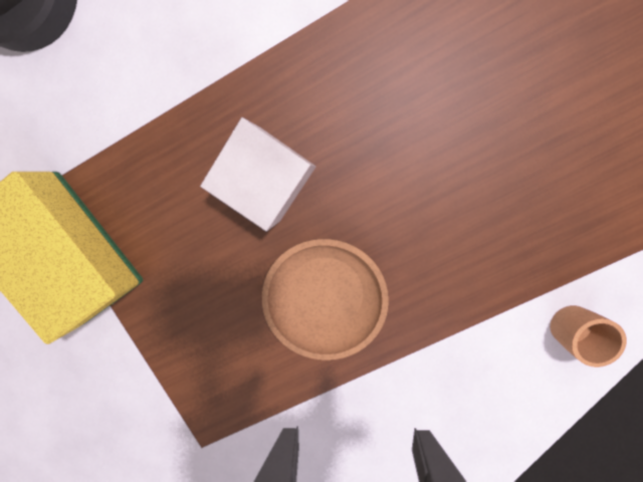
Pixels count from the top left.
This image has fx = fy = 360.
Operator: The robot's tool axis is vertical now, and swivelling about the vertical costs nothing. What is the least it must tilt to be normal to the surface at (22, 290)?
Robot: 0 degrees
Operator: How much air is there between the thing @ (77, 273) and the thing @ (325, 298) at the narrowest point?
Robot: 9.8 cm
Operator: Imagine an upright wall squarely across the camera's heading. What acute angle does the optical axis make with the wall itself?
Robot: 11 degrees
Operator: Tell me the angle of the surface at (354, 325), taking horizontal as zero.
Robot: 34 degrees
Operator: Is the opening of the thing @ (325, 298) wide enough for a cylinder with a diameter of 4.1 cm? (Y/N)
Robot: Y
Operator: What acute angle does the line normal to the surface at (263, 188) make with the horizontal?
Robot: 90 degrees
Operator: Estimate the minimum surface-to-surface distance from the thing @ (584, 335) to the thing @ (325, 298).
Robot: 12.3 cm
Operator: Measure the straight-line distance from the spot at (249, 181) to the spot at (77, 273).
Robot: 13.7 cm
